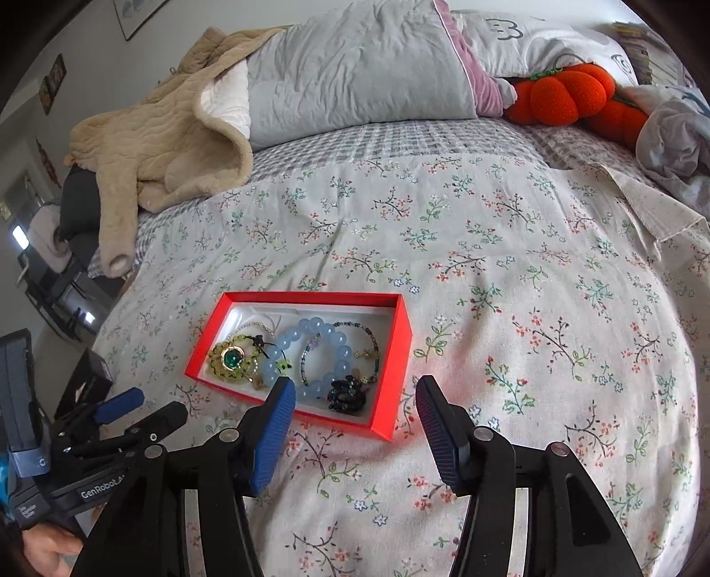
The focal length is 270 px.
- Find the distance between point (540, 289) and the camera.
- Roughly 21.4 centimeters
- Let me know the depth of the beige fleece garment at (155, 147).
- Roughly 62.3 centimeters
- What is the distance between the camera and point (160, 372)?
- Roughly 28.4 centimeters
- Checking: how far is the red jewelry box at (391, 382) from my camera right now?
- Roughly 16.9 centimeters
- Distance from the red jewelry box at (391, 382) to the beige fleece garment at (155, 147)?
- Roughly 104.7 centimeters
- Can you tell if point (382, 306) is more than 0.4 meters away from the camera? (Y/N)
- N
